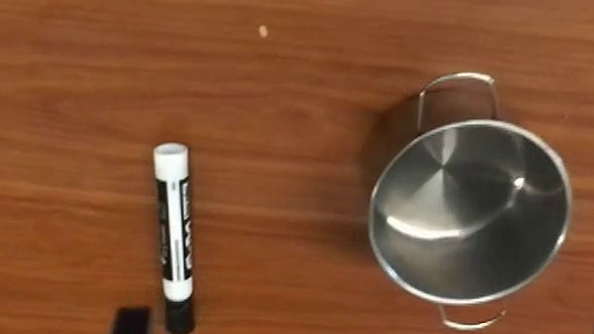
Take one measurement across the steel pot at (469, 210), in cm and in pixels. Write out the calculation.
Actual span ≈ 10.6 cm
Edge pixels: (390, 119), (530, 281)
Span in the image = √((530 - 390)² + (281 - 119)²) = 214 px
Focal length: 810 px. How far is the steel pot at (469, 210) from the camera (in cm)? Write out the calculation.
Depth = focal length · actual span / span in the image = 810 · 10.6 / 214 = 40.1 cm
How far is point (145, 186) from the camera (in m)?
0.452
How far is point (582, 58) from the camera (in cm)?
40.9
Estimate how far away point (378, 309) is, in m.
0.482
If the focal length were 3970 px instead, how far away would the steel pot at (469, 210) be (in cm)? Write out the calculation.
Depth = focal length · actual span / span in the image = 3970 · 10.6 / 214 = 196.6 cm
